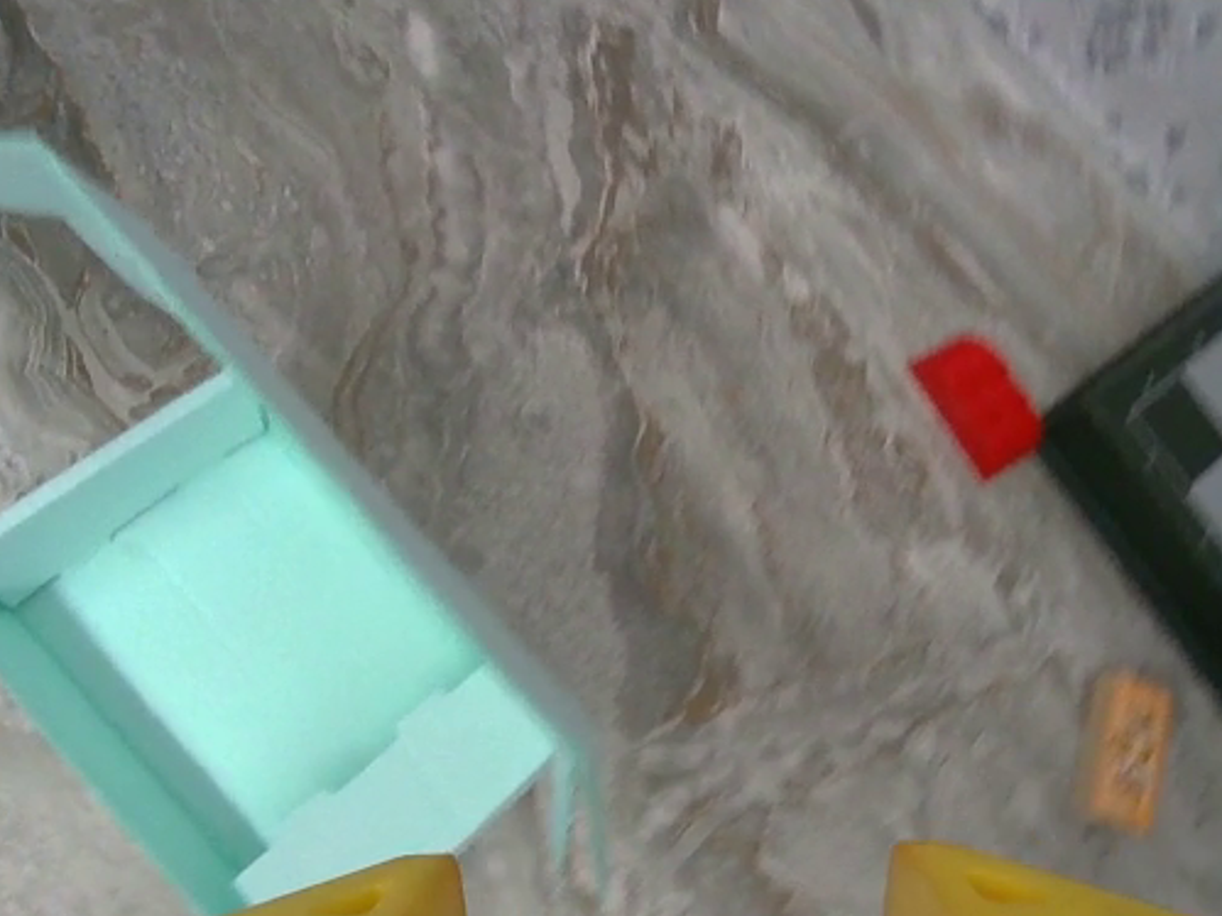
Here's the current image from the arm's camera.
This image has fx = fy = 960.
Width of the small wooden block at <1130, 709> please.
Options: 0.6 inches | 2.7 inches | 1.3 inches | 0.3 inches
1.3 inches
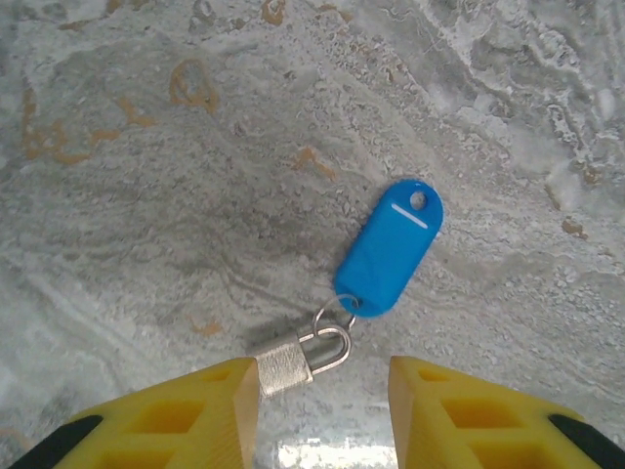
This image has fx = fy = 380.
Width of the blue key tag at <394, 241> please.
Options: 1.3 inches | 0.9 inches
0.9 inches
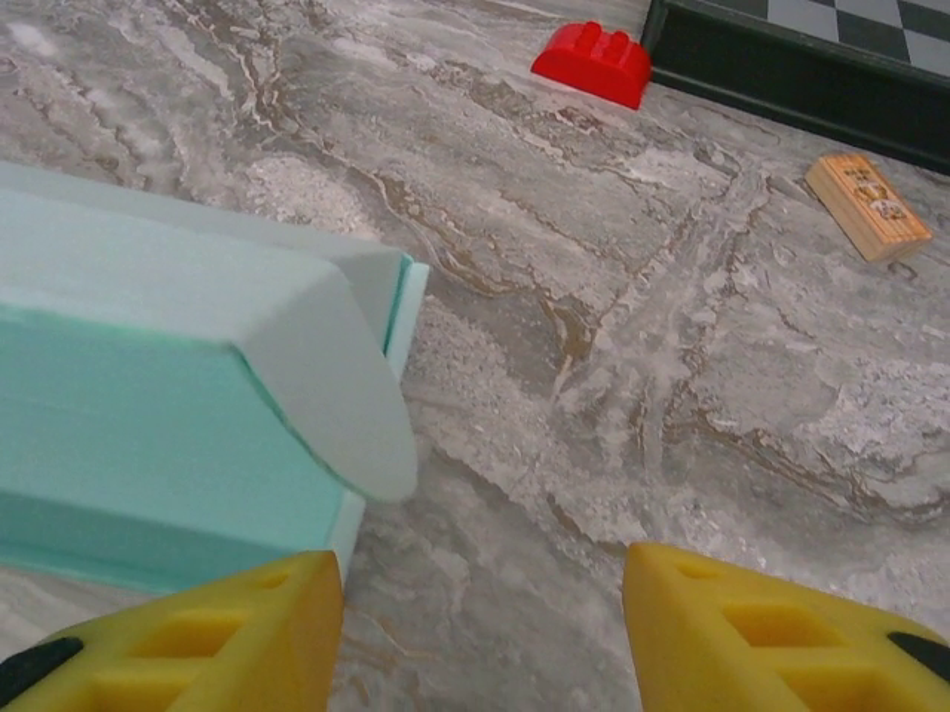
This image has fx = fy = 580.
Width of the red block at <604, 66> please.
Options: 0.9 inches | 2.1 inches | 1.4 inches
1.4 inches
